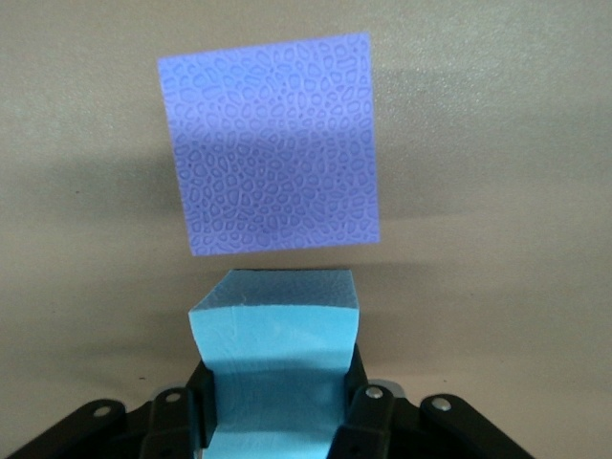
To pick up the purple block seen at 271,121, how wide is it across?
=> Somewhere near 9.1 centimetres.
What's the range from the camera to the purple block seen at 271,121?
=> It's 16.3 centimetres away.
